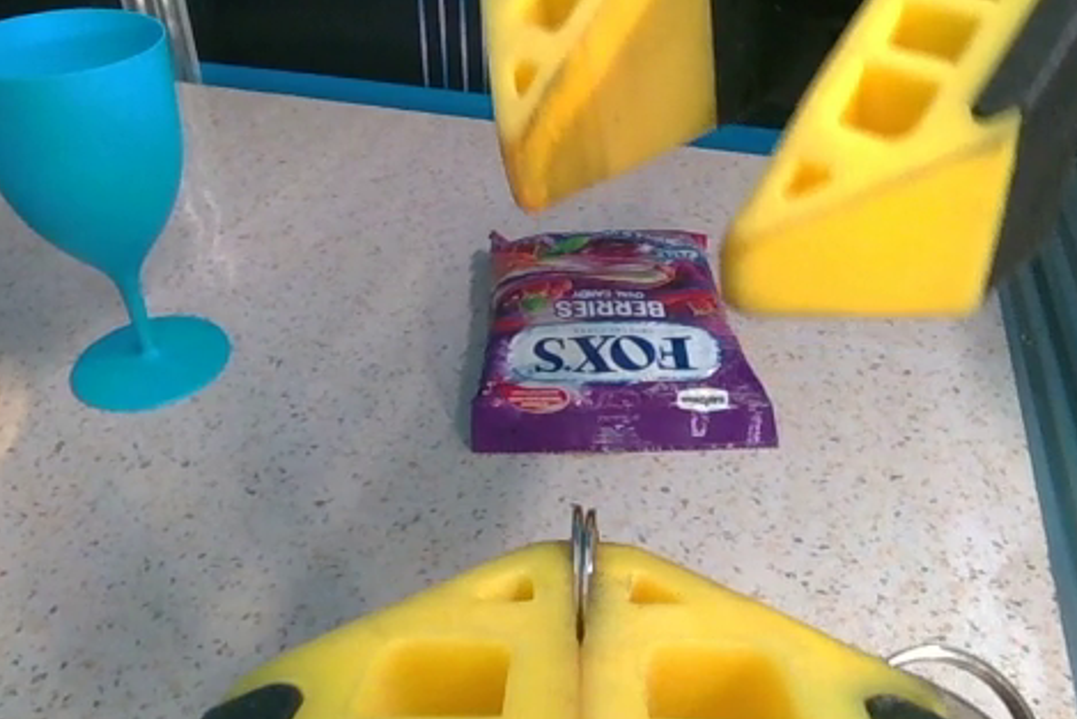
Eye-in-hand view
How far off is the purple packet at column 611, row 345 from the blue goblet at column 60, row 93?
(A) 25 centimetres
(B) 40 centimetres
A
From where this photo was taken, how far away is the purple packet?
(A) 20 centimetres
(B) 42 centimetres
B
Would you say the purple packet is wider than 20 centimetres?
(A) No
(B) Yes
A
